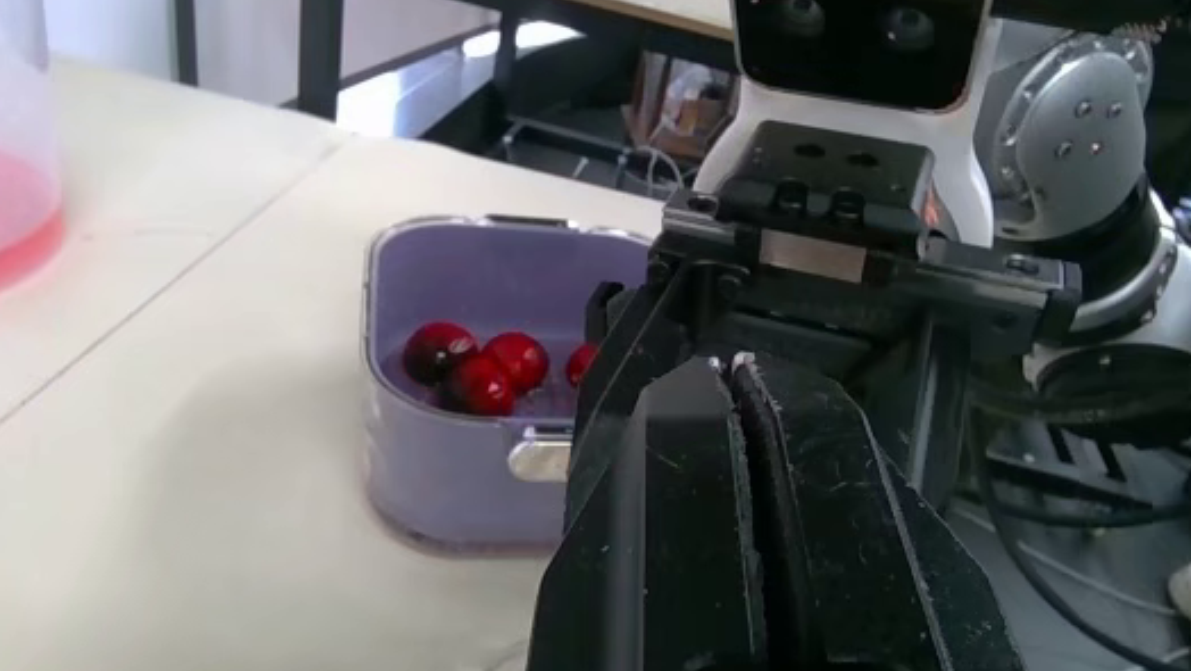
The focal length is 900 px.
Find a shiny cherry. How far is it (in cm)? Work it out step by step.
Location: (439, 346)
Opposite edges: (411, 377), (461, 327)
Span in the image = sqrt((461 - 411)**2 + (377 - 327)**2) = 71 px
Actual span ~ 3.0 cm
Distance from the camera = focal length * actual span / span in the image = 900 * 3.0 / 71 = 38.0 cm
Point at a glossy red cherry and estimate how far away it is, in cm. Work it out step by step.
Location: (514, 351)
Opposite edges: (501, 335), (541, 384)
Span in the image = sqrt((541 - 501)**2 + (384 - 335)**2) = 63 px
Actual span ~ 2.9 cm
Distance from the camera = focal length * actual span / span in the image = 900 * 2.9 / 63 = 41.4 cm
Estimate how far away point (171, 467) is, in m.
0.345
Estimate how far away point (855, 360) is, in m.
0.155
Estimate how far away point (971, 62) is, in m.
0.139
